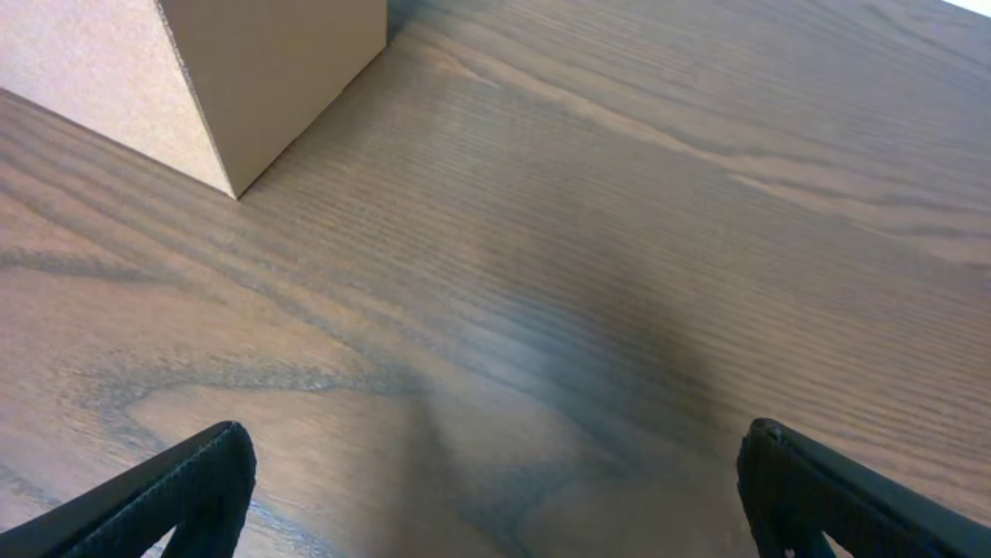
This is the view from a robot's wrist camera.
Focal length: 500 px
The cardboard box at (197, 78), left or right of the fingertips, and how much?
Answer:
For the cardboard box at (197, 78): 102 mm to the left.
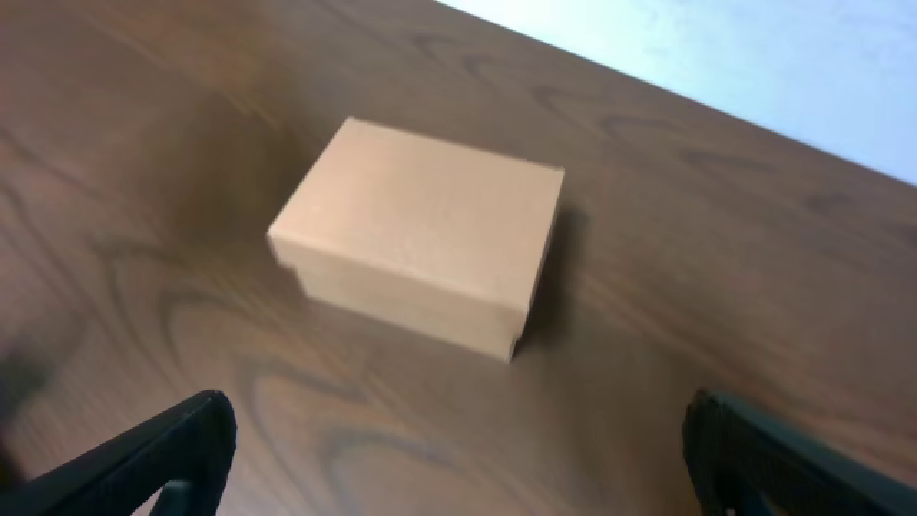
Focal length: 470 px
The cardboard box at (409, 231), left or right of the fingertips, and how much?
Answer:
For the cardboard box at (409, 231): 35 mm to the left.
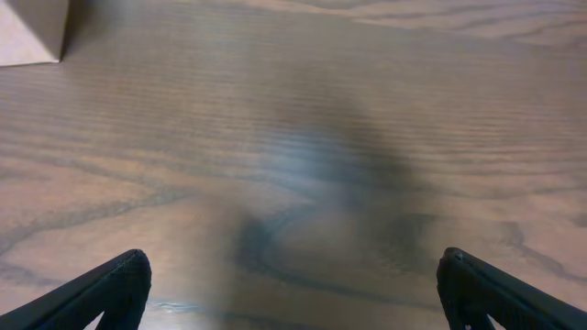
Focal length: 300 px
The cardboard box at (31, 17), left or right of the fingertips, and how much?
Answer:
For the cardboard box at (31, 17): 176 mm to the left.
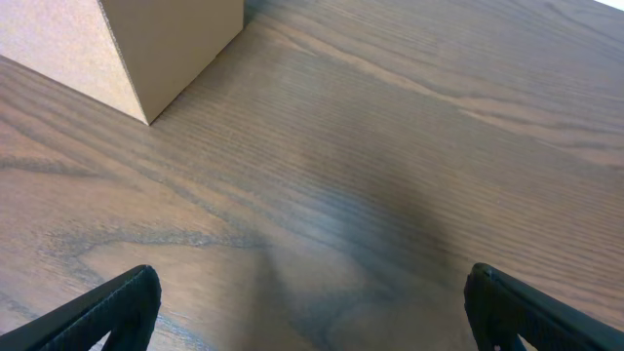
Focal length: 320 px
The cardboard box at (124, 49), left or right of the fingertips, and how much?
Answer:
For the cardboard box at (124, 49): 102 mm to the left.
